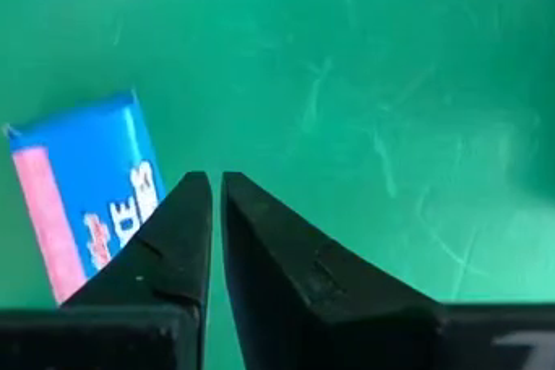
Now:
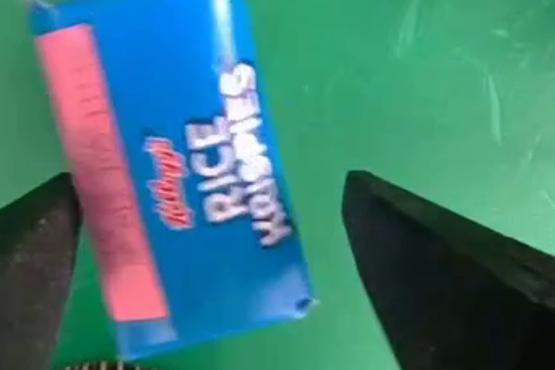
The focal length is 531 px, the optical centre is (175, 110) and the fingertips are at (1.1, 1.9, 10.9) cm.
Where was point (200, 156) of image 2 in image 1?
[120, 225]
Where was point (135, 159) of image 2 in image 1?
[77, 230]
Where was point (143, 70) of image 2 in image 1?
[80, 172]
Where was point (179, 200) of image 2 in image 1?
[107, 255]
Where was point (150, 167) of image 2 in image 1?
[88, 235]
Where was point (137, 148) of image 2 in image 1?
[78, 223]
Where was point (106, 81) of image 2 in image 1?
[55, 182]
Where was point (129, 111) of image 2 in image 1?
[71, 199]
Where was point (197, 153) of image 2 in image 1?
[118, 224]
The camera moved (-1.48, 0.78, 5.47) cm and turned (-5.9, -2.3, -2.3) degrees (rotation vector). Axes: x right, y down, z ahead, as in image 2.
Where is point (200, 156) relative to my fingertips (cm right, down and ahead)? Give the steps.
Same point in image 1: (120, 225)
Lens distortion: small
With the camera's turn undone = (120, 225) rotated by (5.9, 2.3, 2.3) degrees = (139, 167)
Parallax in x = 139 − 200 = -61 px
Pixels from centre = 139 − 175 = -36 px
Depth = (focal length × move right − pixels from centre × move ahead) / parallax = (531 × (-1.48) − (-36) × 5.47) / (-61) = (-785.88 − (-196.92)) / (-61) = -588.96 / (-61) = 9.7 cm
Right of the camera = (x − centre x) × depth / focal length = (200 − 175) × 9.7 / 531 = 0.5 cm
Down from the camera = (y − centre y) × depth / focal length = (156 − 110) × 9.7 / 531 = 0.8 cm
From the fingertips = (right, down, depth) − fingertips = (0.5, 0.8, 9.7) − (1.1, 1.9, 10.9) = (-0.6, -1.1, -1.2) cm
Between the fingers? maybe
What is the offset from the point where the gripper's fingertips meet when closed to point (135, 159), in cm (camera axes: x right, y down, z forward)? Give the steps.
Same point in image 1: (77, 230)
Lens distortion: small
With the camera's turn undone = (77, 230) rotated by (5.9, 2.3, 2.3) degrees = (97, 170)
Parallax in x = 97 − 135 = -38 px
Pixels from centre = 97 − 175 = -78 px
Depth = (focal length × move right − pixels from centre × move ahead) / parallax = (531 × (-1.48) − (-78) × 5.47) / (-38) = (-785.88 − (-426.66)) / (-38) = -359.22 / (-38) = 9.5 cm
Right of the camera = (x − centre x) × depth / focal length = (135 − 175) × 9.5 / 531 = -0.7 cm
Down from the camera = (y − centre y) × depth / focal length = (159 − 110) × 9.5 / 531 = 0.9 cm
From the fingertips = (right, down, depth) − fingertips = (-0.7, 0.9, 9.5) − (1.1, 1.9, 10.9) = (-1.8, -1.0, -1.4) cm
Between the fingers? maybe
